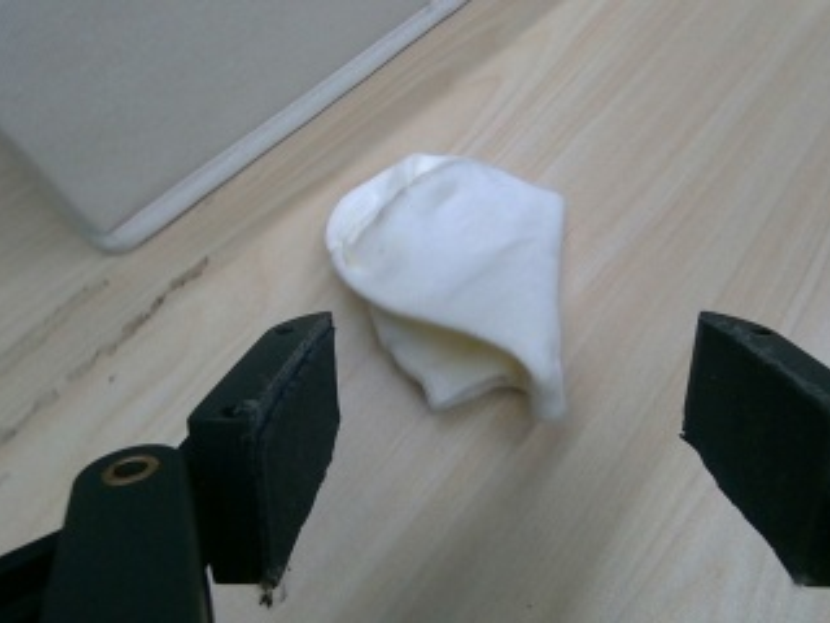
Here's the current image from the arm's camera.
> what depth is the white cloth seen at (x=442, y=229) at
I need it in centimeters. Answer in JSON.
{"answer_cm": 18.8}
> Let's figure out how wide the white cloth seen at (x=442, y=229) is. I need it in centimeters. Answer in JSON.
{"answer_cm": 6.4}
